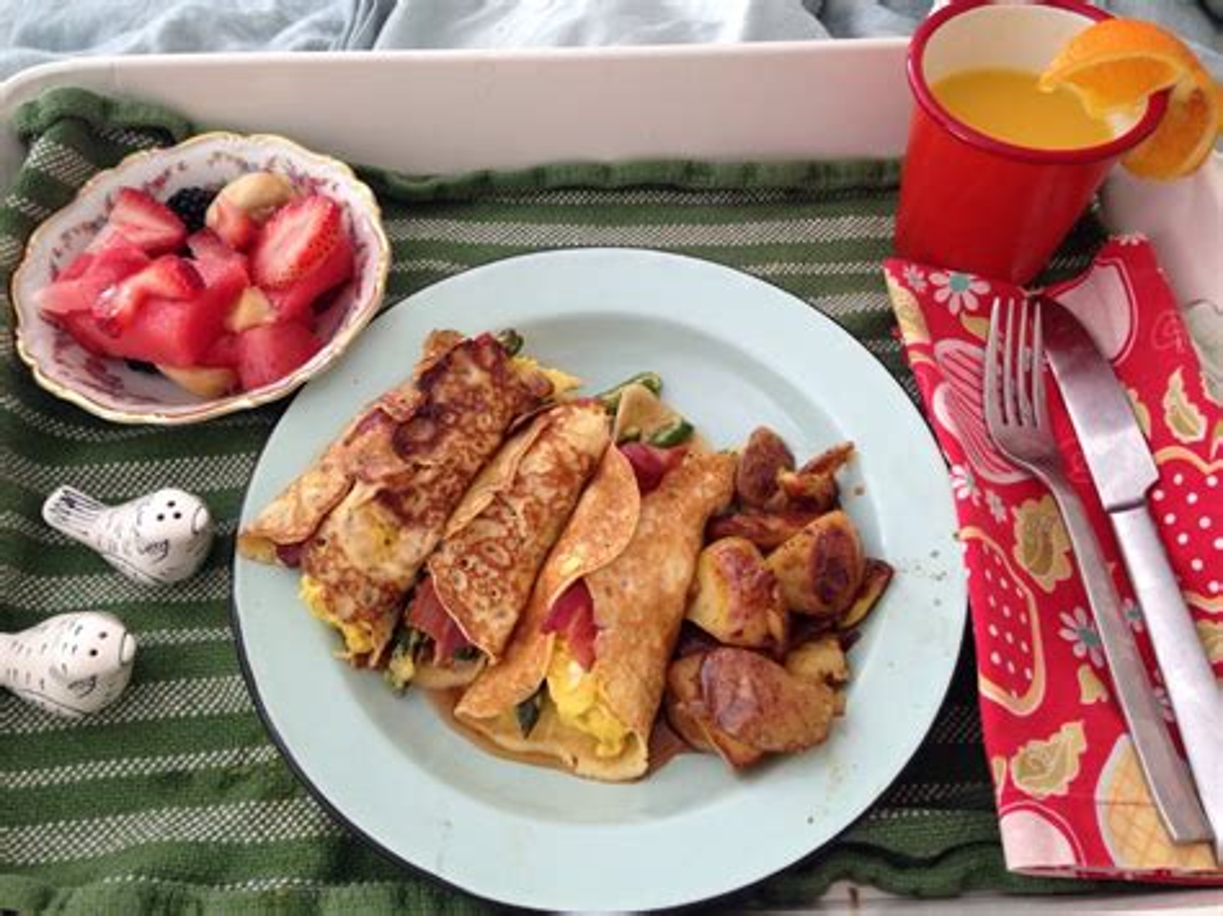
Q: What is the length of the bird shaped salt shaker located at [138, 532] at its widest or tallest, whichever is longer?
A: Around 6.1 cm
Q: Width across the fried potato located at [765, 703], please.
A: Around 2.8 cm
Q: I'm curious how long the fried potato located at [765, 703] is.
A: Around 4.5 cm
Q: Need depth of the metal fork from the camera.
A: Around 60.1 cm
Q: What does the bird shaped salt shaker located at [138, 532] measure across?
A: Around 3.0 cm
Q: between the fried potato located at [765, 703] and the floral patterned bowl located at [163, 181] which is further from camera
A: The floral patterned bowl
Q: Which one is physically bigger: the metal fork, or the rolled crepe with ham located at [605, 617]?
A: The metal fork
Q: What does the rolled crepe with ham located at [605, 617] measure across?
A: Around 5.2 cm
